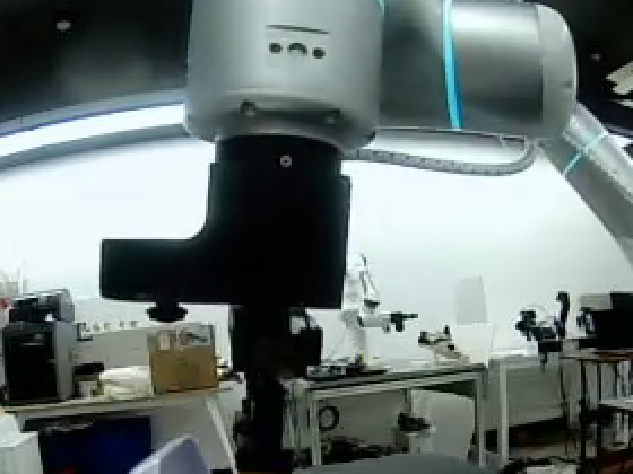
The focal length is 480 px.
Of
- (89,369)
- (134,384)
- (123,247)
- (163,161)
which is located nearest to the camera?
(123,247)

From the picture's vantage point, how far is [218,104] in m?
0.20

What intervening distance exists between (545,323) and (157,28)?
10.326 feet

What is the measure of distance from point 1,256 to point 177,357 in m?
1.73

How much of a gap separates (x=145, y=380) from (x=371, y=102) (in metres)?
2.44

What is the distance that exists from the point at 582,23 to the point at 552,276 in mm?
2114

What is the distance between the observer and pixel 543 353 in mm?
2666

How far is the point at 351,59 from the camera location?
0.20m

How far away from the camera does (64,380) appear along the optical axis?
2.35 metres

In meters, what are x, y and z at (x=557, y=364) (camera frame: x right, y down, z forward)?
(1.896, 0.868, 3.297)

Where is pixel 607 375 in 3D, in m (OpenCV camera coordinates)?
(2.123, 0.835, 2.890)

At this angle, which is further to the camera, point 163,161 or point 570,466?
point 163,161

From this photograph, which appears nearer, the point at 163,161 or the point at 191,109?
the point at 191,109

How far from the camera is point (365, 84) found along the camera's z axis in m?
0.21

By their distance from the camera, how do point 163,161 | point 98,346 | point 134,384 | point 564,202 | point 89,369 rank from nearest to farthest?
point 134,384
point 89,369
point 98,346
point 163,161
point 564,202

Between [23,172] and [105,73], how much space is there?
37.53 inches

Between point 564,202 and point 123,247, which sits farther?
point 564,202

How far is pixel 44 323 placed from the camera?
91.56 inches

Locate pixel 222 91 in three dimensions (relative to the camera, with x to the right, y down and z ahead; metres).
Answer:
(-0.038, -0.065, 0.198)

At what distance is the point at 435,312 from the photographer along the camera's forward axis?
325.9 cm

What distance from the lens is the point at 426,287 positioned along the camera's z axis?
3302 mm

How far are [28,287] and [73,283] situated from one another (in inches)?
13.66

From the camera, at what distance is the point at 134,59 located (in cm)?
302.5
